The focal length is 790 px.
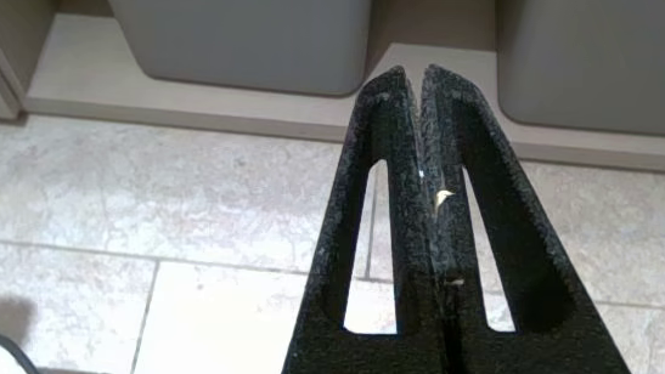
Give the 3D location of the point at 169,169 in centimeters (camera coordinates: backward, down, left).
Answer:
(-81.5, -2.0, 16.7)

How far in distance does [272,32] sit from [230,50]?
0.197ft

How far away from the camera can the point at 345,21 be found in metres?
0.678

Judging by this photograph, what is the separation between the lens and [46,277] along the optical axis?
2.505 feet

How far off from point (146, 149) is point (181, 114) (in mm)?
53

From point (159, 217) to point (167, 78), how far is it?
0.144m

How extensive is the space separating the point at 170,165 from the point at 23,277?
0.175m

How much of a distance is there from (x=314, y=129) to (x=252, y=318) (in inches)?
8.02

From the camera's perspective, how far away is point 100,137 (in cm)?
83.1

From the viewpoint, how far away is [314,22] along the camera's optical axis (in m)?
0.681

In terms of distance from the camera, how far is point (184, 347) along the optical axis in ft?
2.407

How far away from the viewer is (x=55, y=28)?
0.844 m

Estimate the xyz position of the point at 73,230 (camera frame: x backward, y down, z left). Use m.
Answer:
(-0.786, 0.040, 0.254)

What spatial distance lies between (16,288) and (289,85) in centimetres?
32.4

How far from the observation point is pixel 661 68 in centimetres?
66.6

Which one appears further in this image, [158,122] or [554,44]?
[158,122]

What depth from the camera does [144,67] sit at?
798 millimetres

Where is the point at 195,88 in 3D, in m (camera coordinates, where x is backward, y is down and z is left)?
(-0.816, -0.105, 0.143)

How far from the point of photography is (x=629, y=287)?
2.522 feet
